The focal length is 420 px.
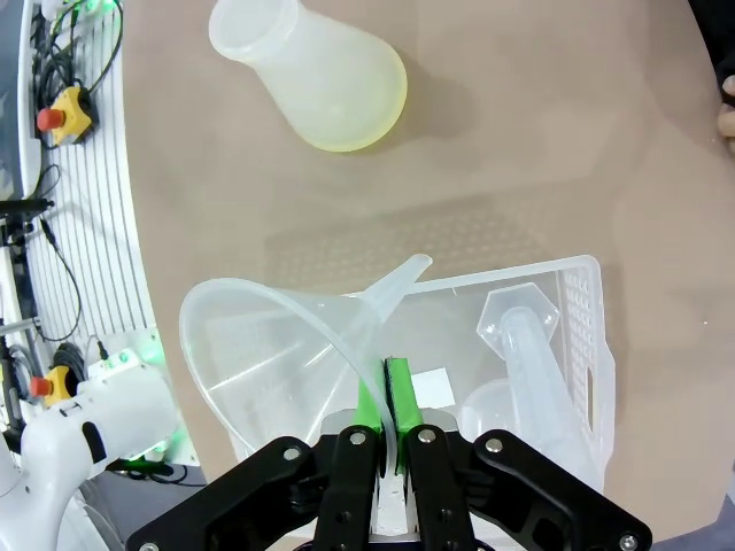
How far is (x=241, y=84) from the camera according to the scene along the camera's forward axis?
0.350 m

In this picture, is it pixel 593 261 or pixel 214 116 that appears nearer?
pixel 593 261

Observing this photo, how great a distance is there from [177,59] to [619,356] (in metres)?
0.515

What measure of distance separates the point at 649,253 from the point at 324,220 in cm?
27.5

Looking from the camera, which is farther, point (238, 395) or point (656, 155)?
point (656, 155)

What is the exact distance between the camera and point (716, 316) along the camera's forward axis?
273 millimetres

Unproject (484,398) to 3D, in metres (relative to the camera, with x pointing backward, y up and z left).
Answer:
(-0.337, -0.100, -0.097)

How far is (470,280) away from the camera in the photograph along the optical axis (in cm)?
32.1

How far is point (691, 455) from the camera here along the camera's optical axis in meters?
0.292

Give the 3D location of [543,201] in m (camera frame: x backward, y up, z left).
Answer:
(-0.303, 0.063, -0.135)

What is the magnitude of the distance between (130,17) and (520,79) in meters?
0.454

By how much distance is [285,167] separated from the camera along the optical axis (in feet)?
1.153

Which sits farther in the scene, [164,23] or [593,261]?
[164,23]

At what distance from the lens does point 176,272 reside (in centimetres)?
39.9

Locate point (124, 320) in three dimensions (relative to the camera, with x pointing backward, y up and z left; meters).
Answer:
(-0.605, -0.065, 0.409)

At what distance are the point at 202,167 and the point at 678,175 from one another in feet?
1.411

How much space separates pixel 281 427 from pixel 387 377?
63 millimetres

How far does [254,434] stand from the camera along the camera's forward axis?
16.5cm

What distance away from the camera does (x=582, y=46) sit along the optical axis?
271mm

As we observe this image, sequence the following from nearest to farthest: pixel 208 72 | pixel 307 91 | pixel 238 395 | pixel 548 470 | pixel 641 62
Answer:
pixel 548 470
pixel 238 395
pixel 307 91
pixel 641 62
pixel 208 72

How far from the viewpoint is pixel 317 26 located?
0.199 m

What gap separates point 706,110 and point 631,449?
0.310 meters

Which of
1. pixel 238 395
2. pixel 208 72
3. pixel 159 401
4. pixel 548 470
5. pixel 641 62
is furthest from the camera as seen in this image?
pixel 159 401
